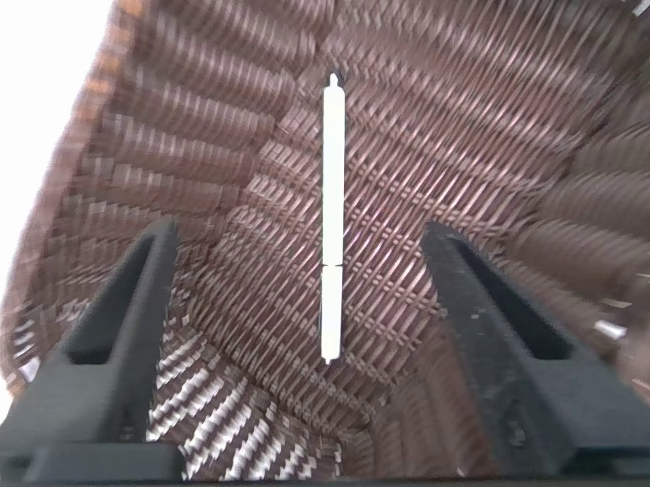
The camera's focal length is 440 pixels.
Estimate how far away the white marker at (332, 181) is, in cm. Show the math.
Physical span ≈ 14.1 cm
Edges: (331, 360), (334, 74)
Apparent span = sqrt((334 - 331)^2 + (360 - 74)^2) = 286 px
Depth = focal length * physical span / apparent span = 440 * 14.1 / 286 = 21.7 cm
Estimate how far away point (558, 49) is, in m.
0.17
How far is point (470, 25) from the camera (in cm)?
18.6
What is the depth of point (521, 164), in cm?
17.9
